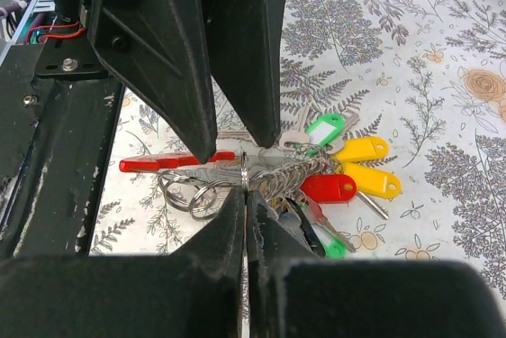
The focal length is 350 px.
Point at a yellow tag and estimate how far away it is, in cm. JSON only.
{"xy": [375, 182], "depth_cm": 26.3}
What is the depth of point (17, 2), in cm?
39.9
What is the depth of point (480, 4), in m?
0.385
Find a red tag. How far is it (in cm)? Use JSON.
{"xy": [326, 188], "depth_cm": 25.8}
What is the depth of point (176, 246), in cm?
24.6
